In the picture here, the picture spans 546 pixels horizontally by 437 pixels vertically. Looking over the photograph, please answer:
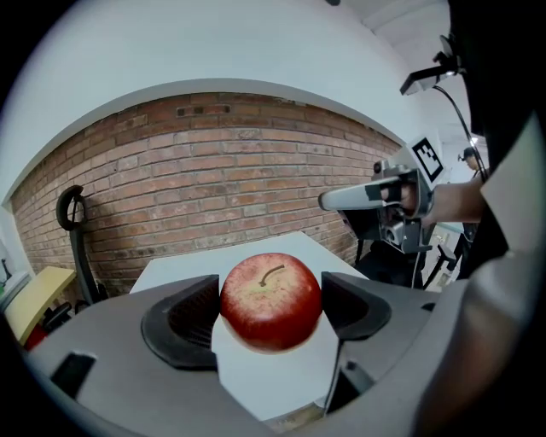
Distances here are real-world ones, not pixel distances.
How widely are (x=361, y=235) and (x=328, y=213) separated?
0.64 meters

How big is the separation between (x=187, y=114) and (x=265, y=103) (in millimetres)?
344

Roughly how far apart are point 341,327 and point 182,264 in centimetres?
59.1

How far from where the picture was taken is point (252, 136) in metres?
0.50

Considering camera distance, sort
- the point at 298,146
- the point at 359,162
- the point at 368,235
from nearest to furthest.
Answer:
the point at 368,235 < the point at 298,146 < the point at 359,162

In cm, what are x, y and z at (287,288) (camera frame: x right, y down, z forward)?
(1.0, 5.1, 8.3)

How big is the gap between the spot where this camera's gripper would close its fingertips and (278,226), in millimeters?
557

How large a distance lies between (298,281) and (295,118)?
71.2 cm

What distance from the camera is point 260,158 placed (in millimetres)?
545

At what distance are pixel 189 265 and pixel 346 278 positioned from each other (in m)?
0.57

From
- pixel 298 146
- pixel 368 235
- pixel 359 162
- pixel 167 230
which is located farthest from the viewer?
pixel 359 162

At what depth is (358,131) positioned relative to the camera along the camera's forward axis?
711 mm

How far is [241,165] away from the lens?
524 millimetres

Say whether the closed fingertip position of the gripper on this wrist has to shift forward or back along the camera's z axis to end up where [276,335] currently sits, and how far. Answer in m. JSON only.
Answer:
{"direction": "back", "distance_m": 0.045}

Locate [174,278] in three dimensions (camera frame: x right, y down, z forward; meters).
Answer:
(-0.358, 0.227, 0.378)

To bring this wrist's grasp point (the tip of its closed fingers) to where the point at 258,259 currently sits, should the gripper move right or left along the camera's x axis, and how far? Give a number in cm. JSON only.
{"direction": "left", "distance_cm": 1.9}

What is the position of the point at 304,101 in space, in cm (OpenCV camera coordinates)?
(15.4, -54.8, 47.8)

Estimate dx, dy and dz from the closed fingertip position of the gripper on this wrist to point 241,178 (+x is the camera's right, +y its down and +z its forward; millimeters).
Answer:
(-144, -219, 429)

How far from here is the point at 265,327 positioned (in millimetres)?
67

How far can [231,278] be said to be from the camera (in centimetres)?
9.5

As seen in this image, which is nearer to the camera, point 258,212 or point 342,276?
point 342,276

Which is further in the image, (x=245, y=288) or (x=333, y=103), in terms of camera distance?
(x=333, y=103)

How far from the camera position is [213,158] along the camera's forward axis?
47.6 centimetres

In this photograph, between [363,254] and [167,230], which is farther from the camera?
[363,254]

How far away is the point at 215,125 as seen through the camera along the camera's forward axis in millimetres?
438

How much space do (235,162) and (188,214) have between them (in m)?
0.30

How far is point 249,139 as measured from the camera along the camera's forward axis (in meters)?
0.50
